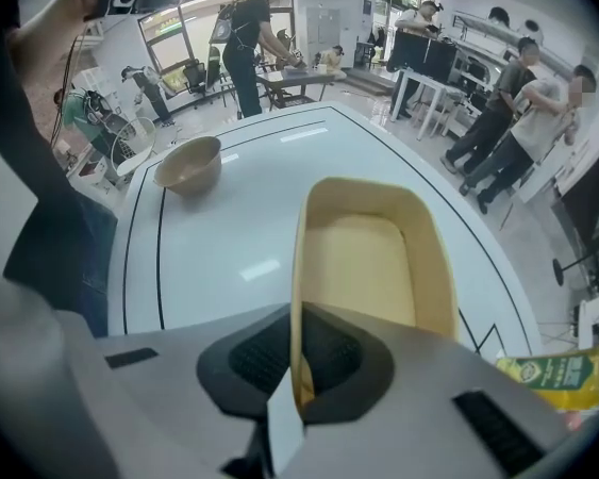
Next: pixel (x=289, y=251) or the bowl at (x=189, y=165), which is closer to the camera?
pixel (x=289, y=251)
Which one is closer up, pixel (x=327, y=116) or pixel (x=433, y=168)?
pixel (x=433, y=168)
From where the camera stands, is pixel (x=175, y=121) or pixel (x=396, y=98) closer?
pixel (x=396, y=98)
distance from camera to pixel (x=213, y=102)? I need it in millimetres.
approx. 2536 millimetres
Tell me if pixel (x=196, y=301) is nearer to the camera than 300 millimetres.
yes
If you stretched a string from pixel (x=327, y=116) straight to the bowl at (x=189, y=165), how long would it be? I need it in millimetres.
approx. 321 millimetres
